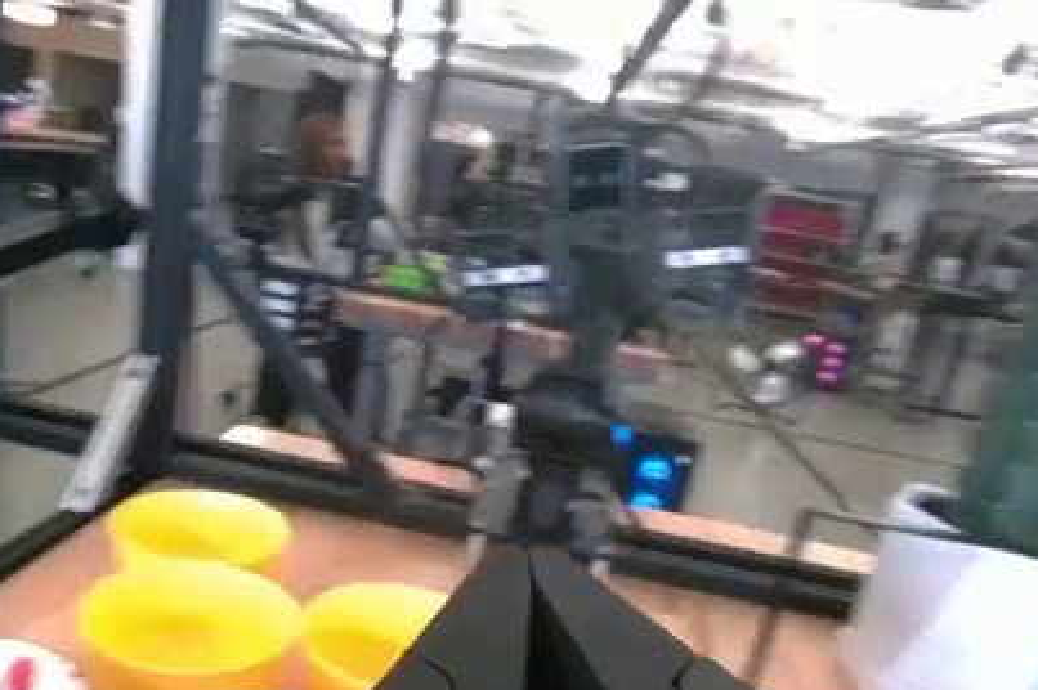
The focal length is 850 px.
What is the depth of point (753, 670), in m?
0.630
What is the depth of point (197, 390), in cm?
84.8
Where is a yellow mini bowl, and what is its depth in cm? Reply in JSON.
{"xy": [191, 624], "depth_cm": 56.1}
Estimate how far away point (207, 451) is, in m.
0.856
